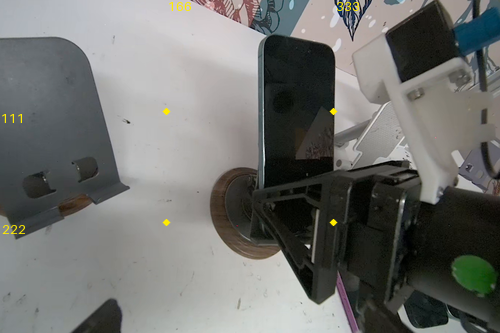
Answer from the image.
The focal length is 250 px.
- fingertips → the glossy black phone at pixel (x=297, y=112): 14.5 cm
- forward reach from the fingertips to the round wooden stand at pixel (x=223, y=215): 13.5 cm
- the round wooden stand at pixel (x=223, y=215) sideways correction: 1.3 cm to the left
